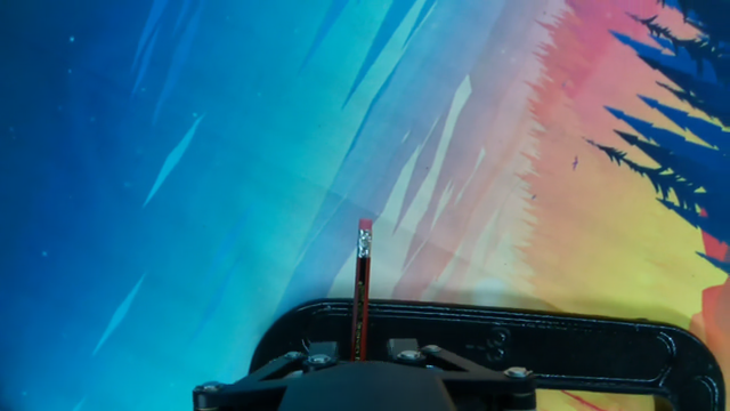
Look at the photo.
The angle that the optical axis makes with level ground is 87 deg.
